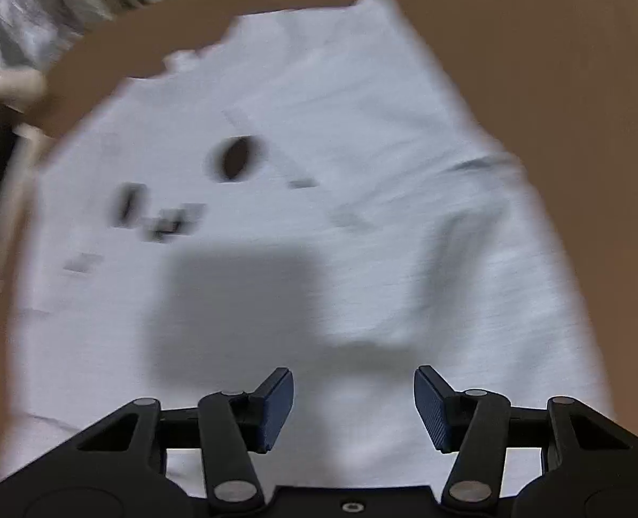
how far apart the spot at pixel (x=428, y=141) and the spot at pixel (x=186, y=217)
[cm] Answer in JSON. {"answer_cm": 19.8}
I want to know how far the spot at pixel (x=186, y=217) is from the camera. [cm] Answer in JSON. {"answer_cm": 31.7}
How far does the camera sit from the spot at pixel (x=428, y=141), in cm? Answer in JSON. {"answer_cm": 27.5}
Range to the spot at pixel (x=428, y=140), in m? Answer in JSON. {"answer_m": 0.276}
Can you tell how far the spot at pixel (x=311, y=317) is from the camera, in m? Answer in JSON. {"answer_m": 0.254}
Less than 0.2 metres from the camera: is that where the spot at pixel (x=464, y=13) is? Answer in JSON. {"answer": false}
